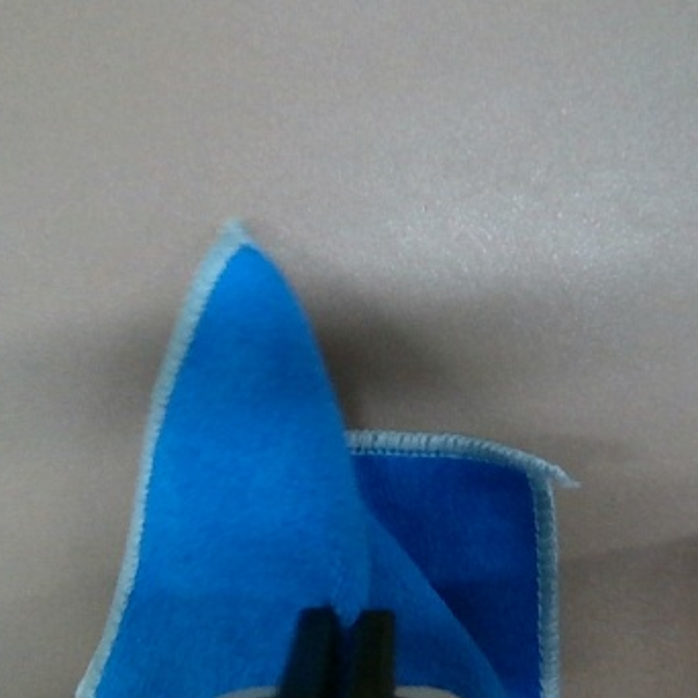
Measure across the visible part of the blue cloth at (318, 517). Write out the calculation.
Physical size ≈ 11.6 cm
Edge pixels: (142, 473), (553, 577)
Size in pixels = sqrt((553 - 142)^2 + (577 - 473)^2) = 424 px
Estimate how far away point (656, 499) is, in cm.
21.5
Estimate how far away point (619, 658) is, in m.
0.220
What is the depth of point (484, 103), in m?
0.208
